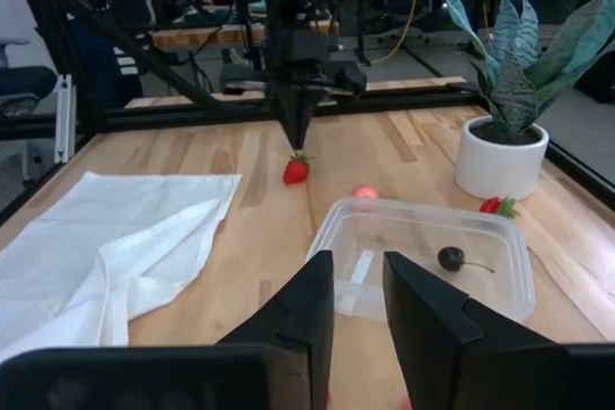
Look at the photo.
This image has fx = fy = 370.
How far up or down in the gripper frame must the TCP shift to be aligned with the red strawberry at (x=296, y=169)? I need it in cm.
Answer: Go 7.4cm down.
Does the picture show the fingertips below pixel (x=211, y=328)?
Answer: No.
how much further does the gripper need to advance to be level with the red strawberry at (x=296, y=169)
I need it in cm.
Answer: Approx. 38.4cm.
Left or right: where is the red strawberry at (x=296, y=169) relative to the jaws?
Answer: Left, I think.
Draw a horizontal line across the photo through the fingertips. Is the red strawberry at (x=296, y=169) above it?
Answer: Yes.
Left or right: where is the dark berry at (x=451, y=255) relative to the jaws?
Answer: I'm going with right.
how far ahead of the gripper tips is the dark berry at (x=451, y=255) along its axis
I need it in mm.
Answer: That'd be 213mm.
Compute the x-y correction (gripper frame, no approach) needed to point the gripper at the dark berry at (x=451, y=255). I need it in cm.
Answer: Move the gripper 10.1cm right and 11.1cm down.
